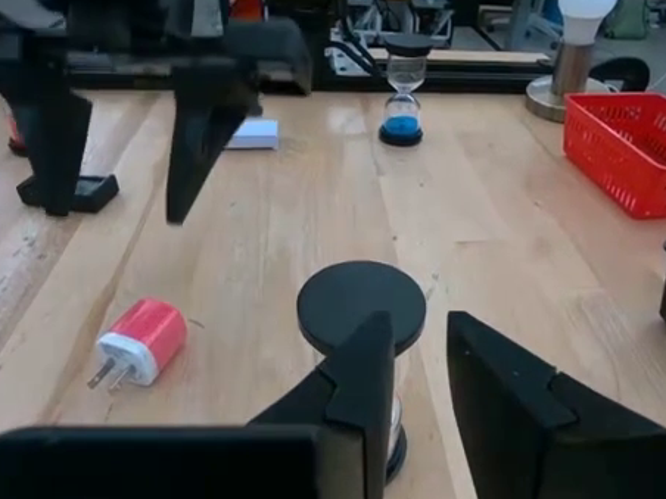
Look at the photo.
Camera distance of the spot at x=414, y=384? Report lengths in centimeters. It's roughly 25.6 centimeters from the lens.
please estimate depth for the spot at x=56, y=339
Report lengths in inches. I'd say 11.2 inches.
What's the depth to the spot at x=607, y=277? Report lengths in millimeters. Estimated at 325 millimeters.
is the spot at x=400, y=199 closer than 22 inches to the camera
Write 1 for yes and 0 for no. 1
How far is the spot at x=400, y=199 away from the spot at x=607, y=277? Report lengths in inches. It comes to 6.7 inches.
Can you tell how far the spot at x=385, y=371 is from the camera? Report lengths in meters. It's roughly 0.076 meters from the lens.
